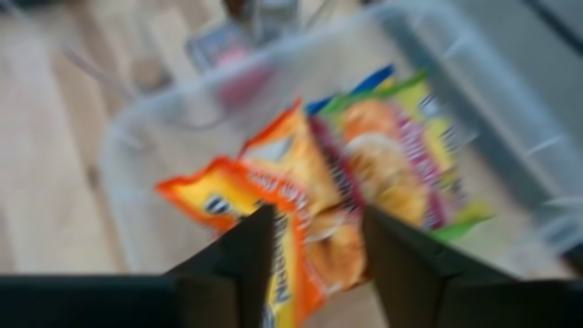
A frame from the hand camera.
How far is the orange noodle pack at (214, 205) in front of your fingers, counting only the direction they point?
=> approximately 5.0 cm
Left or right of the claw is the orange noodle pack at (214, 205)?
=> left
